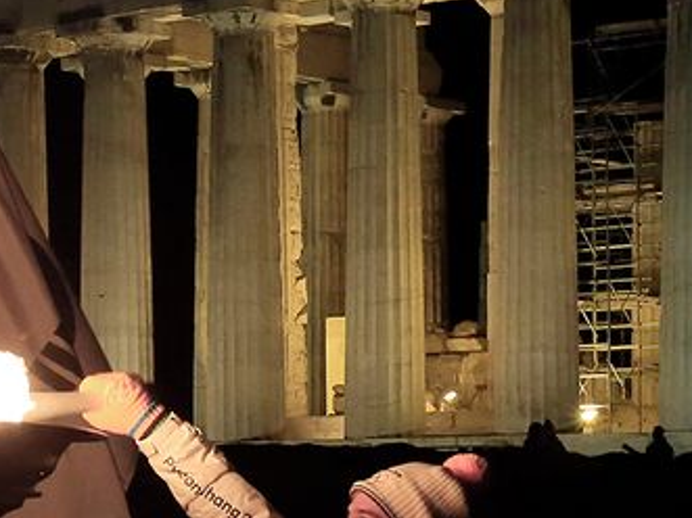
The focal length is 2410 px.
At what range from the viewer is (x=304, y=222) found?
177ft

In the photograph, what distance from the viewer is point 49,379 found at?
901 cm

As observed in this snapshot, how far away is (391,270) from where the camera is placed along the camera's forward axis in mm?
45988

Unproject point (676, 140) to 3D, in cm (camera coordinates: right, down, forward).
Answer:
(567, -203, 4206)

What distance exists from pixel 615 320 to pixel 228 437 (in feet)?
37.2

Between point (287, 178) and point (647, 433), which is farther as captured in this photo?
point (287, 178)

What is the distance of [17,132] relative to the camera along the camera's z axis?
51.3 m

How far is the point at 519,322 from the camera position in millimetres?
43820

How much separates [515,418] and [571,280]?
271 centimetres

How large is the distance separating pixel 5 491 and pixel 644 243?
46.1m

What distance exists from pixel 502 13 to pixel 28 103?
36.9ft

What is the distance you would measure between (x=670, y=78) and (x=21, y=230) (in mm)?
33786

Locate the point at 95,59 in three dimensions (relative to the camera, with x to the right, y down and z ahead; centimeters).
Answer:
(-531, -423, 5099)

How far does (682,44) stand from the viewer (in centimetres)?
4209

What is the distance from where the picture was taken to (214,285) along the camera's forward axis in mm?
48471

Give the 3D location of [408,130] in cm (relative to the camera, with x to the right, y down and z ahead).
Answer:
(119, -245, 4635)

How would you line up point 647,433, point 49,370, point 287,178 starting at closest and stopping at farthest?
point 49,370 < point 647,433 < point 287,178

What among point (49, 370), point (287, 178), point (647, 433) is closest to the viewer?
point (49, 370)

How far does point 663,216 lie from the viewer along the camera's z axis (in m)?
42.6

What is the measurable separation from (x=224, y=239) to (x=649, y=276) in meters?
10.1

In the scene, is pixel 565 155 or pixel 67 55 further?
pixel 67 55

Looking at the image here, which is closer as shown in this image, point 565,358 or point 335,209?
point 565,358

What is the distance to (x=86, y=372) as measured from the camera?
9.16 m
